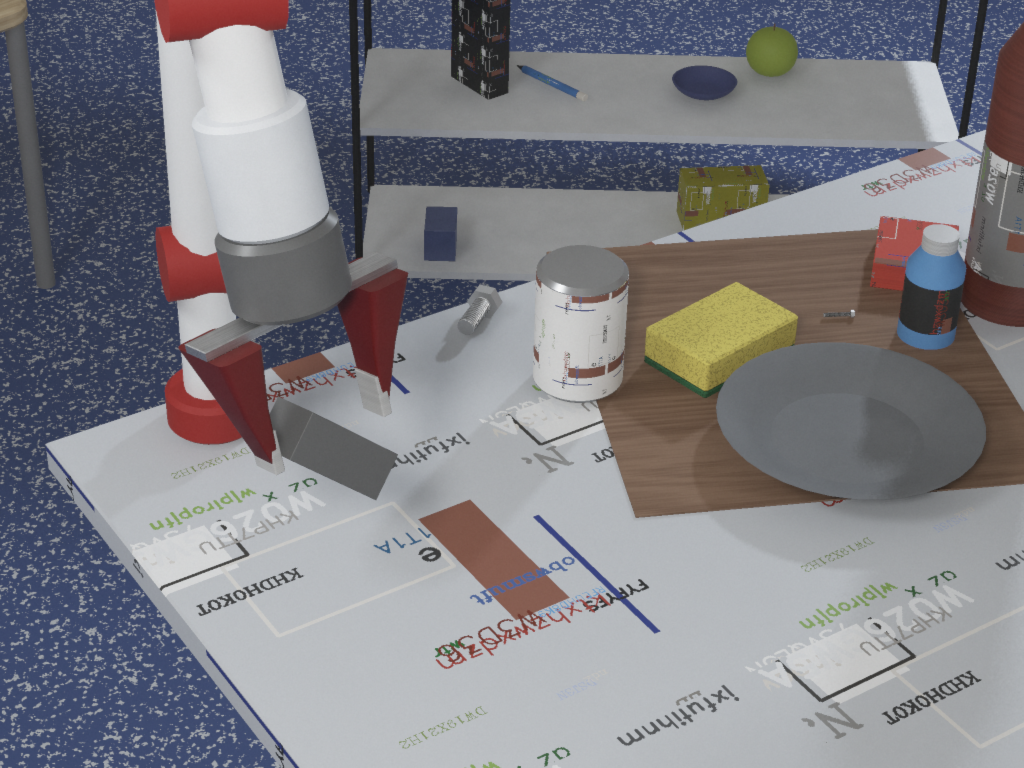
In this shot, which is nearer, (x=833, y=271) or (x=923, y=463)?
(x=923, y=463)

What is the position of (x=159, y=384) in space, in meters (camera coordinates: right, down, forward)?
(-0.497, 0.001, 3.024)

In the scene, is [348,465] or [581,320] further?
[581,320]

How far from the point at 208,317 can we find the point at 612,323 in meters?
0.319

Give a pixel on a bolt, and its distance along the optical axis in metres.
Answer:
[479,308], 1.826 metres

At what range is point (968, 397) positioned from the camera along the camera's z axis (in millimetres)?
1720

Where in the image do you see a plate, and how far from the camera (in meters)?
(851, 420), 1.725 meters

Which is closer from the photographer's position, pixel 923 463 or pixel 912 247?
pixel 923 463

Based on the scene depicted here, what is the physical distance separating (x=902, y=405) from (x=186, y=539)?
23.07 inches

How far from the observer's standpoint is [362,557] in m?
1.580

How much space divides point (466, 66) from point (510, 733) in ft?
6.299

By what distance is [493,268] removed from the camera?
10.736ft

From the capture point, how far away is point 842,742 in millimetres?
1432

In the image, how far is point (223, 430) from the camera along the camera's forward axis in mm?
1679

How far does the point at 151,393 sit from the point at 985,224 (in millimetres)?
1501

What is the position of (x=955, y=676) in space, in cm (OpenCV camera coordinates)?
(30.8, 20.3, 148.8)

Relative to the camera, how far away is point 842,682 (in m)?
1.480

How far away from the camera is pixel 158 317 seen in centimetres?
316.5

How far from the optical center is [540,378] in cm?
174.6
